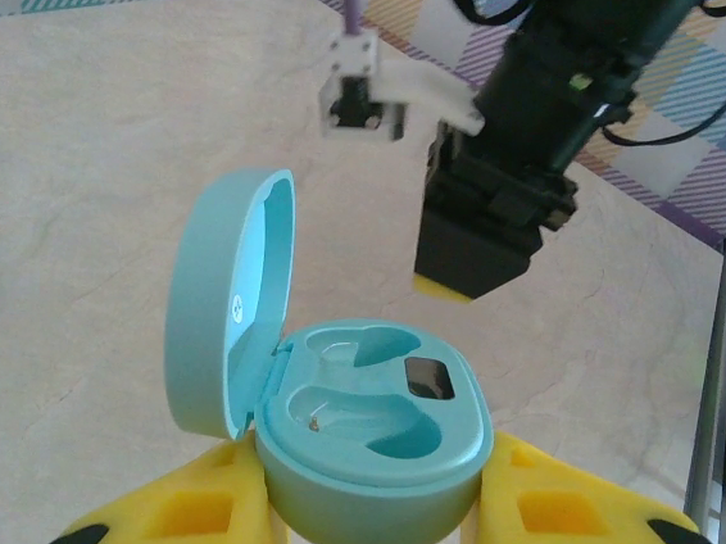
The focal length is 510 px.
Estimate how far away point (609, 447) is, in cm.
35.3
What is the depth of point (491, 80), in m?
0.228
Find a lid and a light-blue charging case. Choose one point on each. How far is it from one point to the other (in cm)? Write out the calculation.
Lid: pixel (234, 259), depth: about 7.0 cm
Light-blue charging case: pixel (368, 411), depth: about 8.4 cm
Gap in the image plane: about 3.1 cm
Depth gap = 8.4 - 7.0 = 1.4 cm
Distance = sqrt(gap in the image plane^2 + depth gap^2) = sqrt(3.1^2 + 1.4^2) = 3.4 cm
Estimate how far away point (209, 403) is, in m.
0.073
